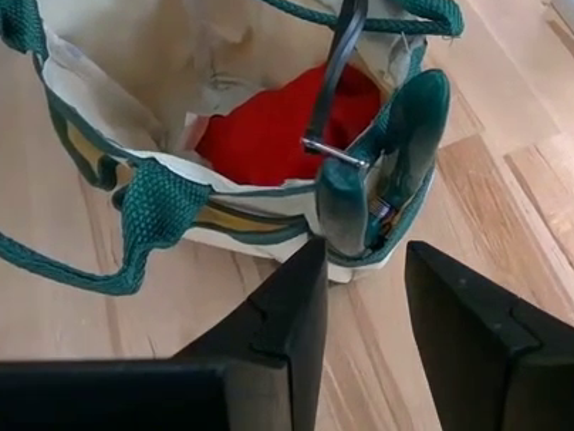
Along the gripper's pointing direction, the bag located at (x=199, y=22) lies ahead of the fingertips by 20 centimeters.
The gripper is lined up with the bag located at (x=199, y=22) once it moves 9 centimeters to the left and 5 centimeters up.
